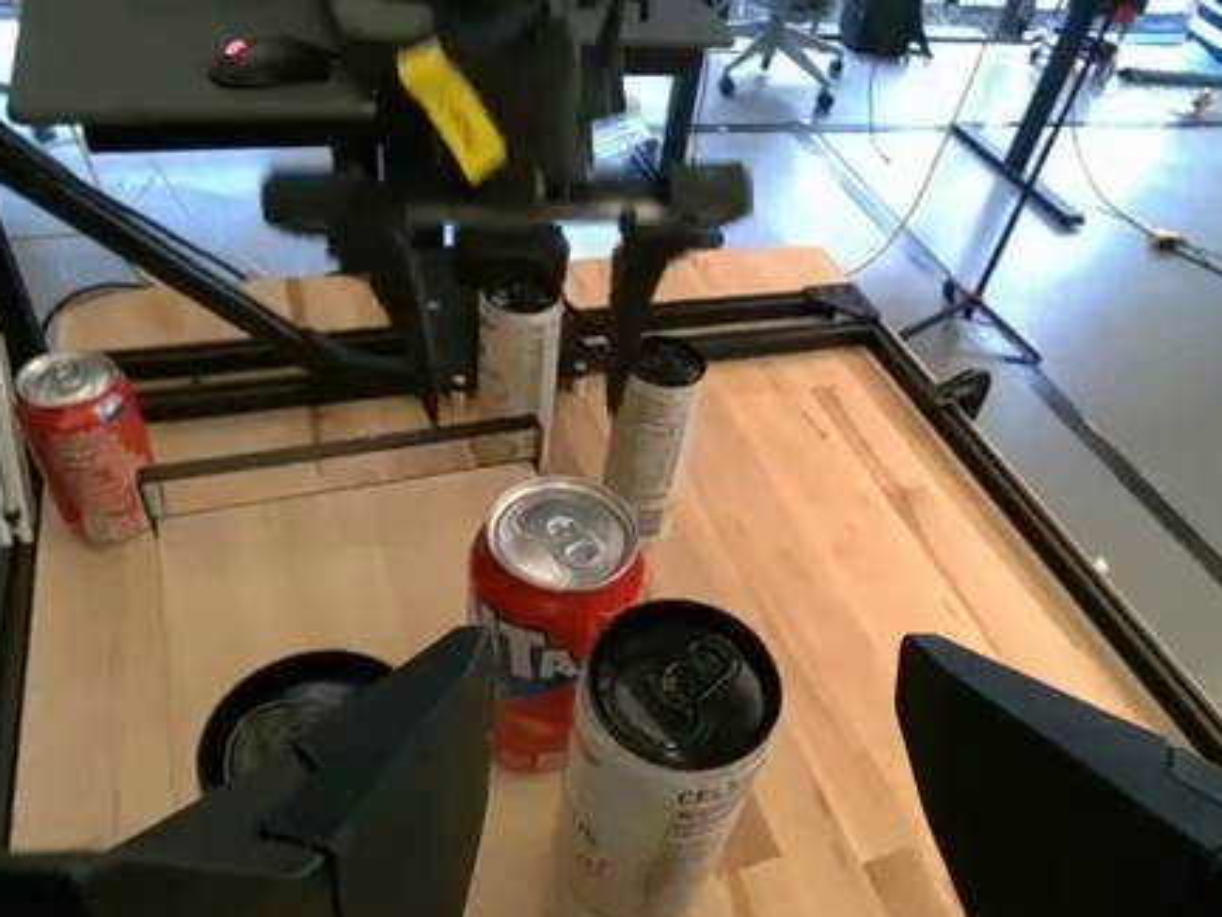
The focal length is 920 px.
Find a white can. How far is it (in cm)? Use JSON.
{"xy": [520, 306], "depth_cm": 62.5}
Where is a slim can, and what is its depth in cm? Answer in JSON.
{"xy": [678, 701], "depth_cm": 24.8}
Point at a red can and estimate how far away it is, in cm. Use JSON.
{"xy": [551, 562], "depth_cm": 32.0}
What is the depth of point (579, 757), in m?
0.258
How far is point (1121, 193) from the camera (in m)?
3.510
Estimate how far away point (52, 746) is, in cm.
51.9
